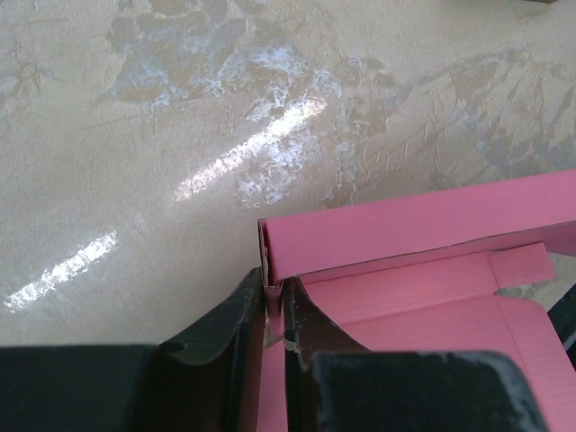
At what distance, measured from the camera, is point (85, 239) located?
17.5cm

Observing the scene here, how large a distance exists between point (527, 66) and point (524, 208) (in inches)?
7.42

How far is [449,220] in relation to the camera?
116 mm

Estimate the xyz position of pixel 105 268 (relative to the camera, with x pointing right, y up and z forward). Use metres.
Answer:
(-0.095, -0.025, 0.176)

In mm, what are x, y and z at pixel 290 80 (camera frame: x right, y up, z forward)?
(-2, 81, 204)

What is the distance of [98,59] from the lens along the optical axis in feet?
0.590

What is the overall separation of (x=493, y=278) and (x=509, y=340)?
0.032 meters

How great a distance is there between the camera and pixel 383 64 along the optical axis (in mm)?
219

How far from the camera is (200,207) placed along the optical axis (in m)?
0.189

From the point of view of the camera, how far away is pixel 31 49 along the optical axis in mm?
173

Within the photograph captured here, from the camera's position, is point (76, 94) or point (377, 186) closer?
point (76, 94)

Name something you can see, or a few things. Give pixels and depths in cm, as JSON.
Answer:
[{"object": "pink-red card paper box", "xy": [423, 225], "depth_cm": 11.5}]

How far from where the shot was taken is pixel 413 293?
182 millimetres

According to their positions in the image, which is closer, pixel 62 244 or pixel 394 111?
pixel 62 244

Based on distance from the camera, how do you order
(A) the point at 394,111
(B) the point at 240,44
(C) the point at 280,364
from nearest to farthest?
(C) the point at 280,364
(B) the point at 240,44
(A) the point at 394,111

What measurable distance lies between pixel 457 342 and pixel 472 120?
14.6 cm

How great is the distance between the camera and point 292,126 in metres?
0.203

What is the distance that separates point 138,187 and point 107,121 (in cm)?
3.8
